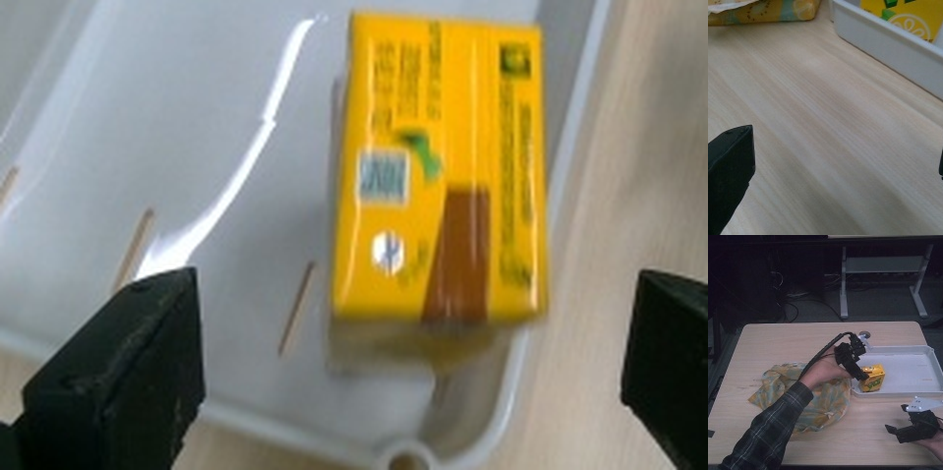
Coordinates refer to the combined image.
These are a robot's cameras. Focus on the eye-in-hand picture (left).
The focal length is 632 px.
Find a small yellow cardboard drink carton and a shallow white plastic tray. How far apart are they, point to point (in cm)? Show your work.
Small yellow cardboard drink carton: at (440, 184), depth: about 12.1 cm
Shallow white plastic tray: at (33, 97), depth: about 24.7 cm
Gap in the image plane: about 15.3 cm
Depth gap = 24.7 - 12.1 = 12.6 cm
Straight-line distance = sqrt(gap in the image plane^2 + depth gap^2) = sqrt(15.3^2 + 12.6^2) = 19.8 cm
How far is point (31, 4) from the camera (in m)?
0.237
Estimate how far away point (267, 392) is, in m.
0.219
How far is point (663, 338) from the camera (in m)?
0.091
